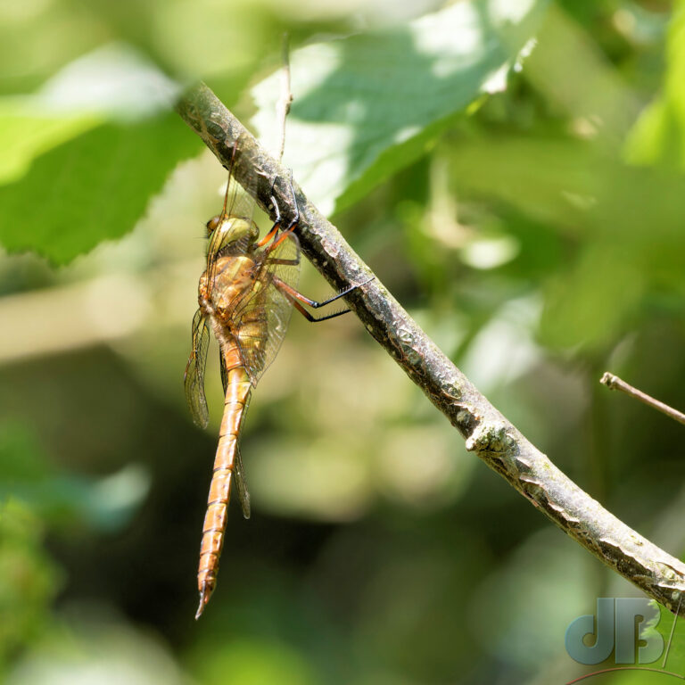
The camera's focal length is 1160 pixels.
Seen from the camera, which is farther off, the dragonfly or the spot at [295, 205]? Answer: dragonfly
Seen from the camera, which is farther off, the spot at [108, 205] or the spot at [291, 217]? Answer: spot at [108, 205]
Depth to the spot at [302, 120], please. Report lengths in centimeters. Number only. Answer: 15.1
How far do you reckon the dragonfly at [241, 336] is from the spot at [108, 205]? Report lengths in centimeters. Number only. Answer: 3.3
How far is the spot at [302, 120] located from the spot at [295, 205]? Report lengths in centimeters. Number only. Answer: 2.4
